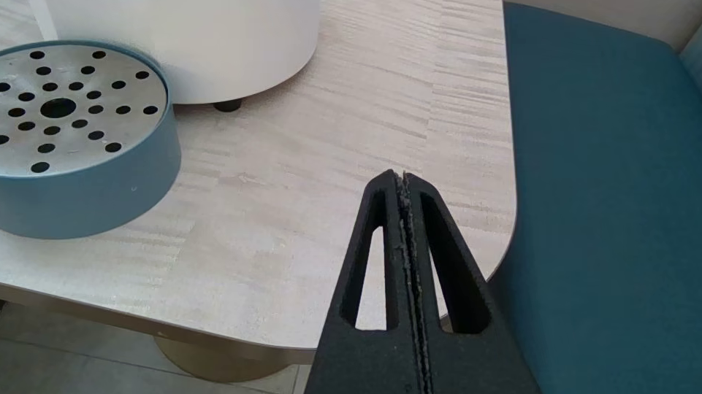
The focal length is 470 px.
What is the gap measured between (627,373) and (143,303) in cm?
55.3

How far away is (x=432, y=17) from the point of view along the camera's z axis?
0.473m

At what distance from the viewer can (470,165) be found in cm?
33.5

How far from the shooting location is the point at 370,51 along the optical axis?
0.415 meters

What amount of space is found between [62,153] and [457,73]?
12.22 inches

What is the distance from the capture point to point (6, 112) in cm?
24.7

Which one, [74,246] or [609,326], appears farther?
[609,326]

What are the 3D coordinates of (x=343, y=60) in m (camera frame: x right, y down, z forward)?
(-0.006, -0.115, 0.398)

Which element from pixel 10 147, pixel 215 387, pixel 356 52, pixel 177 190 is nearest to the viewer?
pixel 10 147

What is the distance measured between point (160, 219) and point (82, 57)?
114 mm

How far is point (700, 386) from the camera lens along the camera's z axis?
0.540 meters

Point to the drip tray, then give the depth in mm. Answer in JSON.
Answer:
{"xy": [50, 131], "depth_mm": 245}

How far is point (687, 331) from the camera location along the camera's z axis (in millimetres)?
587

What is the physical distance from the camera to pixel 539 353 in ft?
1.812

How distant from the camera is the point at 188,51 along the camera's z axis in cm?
29.6

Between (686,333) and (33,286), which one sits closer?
(33,286)

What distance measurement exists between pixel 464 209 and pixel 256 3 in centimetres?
18.6

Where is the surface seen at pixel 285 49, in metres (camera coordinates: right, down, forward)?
(-0.047, -0.105, 0.337)
